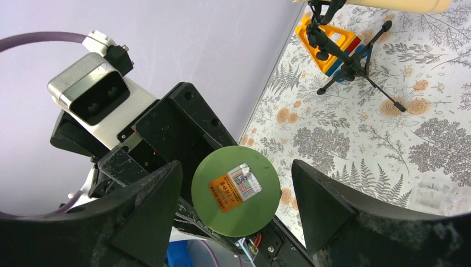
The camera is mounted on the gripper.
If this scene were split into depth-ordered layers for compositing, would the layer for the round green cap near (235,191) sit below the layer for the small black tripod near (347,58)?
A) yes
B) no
B
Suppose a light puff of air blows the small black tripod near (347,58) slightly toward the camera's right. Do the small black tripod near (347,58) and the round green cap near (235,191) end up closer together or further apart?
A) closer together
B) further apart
B
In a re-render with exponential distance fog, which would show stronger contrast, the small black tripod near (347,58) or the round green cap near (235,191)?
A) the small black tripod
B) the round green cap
B
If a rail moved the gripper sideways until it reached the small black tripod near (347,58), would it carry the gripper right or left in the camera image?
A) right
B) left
A
